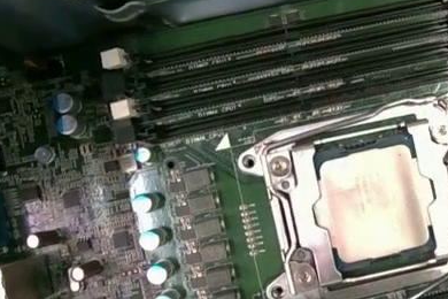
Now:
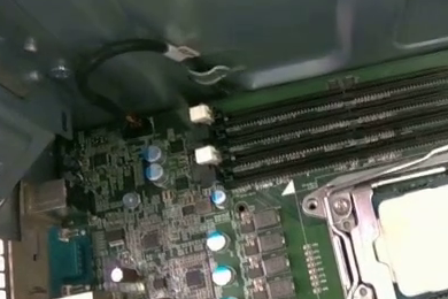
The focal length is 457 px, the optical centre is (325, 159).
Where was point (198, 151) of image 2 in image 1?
[113, 105]
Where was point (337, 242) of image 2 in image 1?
[275, 203]
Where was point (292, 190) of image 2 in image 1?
[227, 145]
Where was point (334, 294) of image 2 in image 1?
[271, 257]
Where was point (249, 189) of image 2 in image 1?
[179, 143]
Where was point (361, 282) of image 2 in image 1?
[299, 246]
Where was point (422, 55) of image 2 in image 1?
out of view
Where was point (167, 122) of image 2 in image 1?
[80, 62]
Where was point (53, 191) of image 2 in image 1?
out of view
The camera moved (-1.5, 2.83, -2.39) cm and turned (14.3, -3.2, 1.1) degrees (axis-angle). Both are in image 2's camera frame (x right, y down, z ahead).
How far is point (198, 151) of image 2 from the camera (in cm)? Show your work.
Same point in image 1: (113, 105)
Lens distortion: small
With the camera's turn undone = (113, 105) rotated by (-14.3, 3.2, -1.1) degrees = (143, 223)
Shift in y = 223 - 151 = 72 px
Pixels from centre = 223 - 159 = 64 px
Depth = (focal length * move down - pixels from centre * move ahead) / shift = (457 * 2.83 - 64 * (-2.39)) / 72 = (1293.31 - (-152.96)) / 72 = 1446.27 / 72 = 20.1 cm
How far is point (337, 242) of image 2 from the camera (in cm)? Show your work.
Same point in image 1: (275, 203)
Lens distortion: small
With the camera's turn undone = (275, 203) rotated by (-14.3, 3.2, -1.1) degrees = (301, 324)
Shift in y = 324 - 242 = 82 px
Pixels from centre = 324 - 159 = 165 px
Depth = (focal length * move down - pixels from centre * move ahead) / shift = (457 * 2.83 - 165 * (-2.39)) / 82 = (1293.31 - (-394.35)) / 82 = 1687.66 / 82 = 20.6 cm
